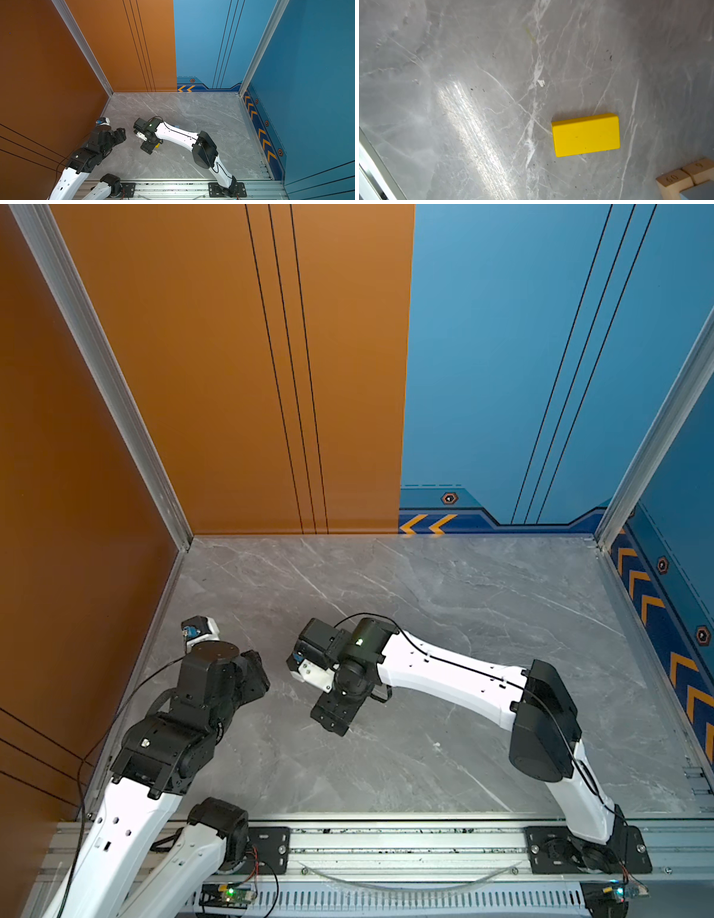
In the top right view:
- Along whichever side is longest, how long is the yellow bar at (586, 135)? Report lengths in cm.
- That's around 6.2 centimetres.
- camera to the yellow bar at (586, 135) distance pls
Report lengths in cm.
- 16.7 centimetres.
